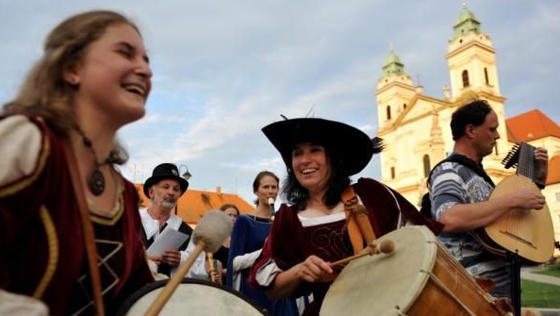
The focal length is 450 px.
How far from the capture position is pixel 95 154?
1.52 m

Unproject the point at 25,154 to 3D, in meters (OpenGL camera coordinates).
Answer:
(-0.64, 0.01, -1.13)

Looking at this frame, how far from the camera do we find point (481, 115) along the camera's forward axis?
3.65 m

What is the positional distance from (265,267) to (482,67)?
5508 centimetres

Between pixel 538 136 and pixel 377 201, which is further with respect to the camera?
pixel 538 136

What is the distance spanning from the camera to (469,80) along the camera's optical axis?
51.8m

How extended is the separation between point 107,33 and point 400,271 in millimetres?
1557

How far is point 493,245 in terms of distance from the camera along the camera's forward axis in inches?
122

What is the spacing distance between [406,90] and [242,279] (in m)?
60.9

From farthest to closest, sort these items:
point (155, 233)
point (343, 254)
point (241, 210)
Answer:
point (241, 210)
point (155, 233)
point (343, 254)

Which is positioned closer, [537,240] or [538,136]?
[537,240]

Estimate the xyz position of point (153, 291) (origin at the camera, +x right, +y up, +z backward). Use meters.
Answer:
(-0.45, -0.47, -1.59)

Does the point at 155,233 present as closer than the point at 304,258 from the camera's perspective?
No

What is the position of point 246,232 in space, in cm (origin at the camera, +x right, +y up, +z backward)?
(-39, -88, -531)

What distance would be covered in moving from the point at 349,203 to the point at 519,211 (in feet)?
4.92

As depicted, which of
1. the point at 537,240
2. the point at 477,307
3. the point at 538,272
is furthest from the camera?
the point at 538,272

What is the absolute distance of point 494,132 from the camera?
12.1ft

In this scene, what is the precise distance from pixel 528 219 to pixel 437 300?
1.83 metres

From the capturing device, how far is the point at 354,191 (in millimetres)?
2794

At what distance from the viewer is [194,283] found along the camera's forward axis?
1.80 metres

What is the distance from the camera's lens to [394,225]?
2.69m

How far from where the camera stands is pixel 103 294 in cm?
150

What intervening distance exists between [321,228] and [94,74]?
5.46ft
